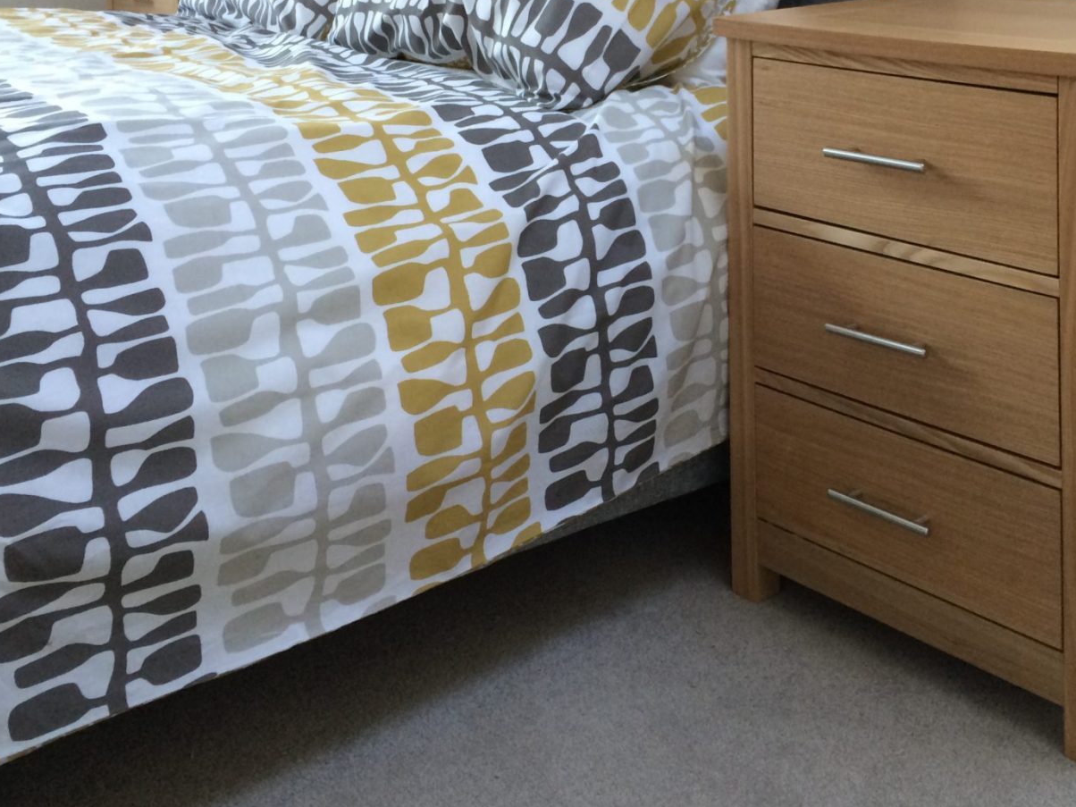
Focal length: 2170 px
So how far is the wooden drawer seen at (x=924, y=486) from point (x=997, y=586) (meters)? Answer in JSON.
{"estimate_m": 0.12}
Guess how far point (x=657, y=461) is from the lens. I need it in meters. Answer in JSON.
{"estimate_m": 2.29}
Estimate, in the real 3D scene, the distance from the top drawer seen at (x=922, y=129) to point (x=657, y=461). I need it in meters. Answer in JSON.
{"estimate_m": 0.47}
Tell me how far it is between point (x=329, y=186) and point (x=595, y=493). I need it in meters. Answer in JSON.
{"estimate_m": 0.43}
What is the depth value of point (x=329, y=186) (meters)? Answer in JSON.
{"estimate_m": 2.09}
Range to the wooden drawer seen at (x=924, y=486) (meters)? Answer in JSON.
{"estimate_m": 2.14}
